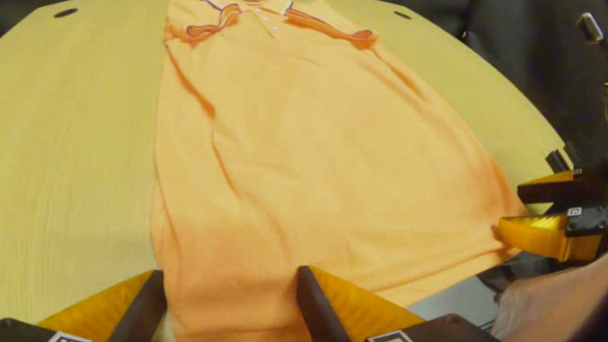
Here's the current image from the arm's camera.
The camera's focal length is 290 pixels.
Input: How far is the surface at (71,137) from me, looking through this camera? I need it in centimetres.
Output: 17.6 centimetres
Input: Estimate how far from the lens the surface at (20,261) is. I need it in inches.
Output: 4.0 inches
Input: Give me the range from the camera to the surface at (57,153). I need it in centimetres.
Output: 16.2 centimetres
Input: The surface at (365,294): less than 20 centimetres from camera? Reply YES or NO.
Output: YES
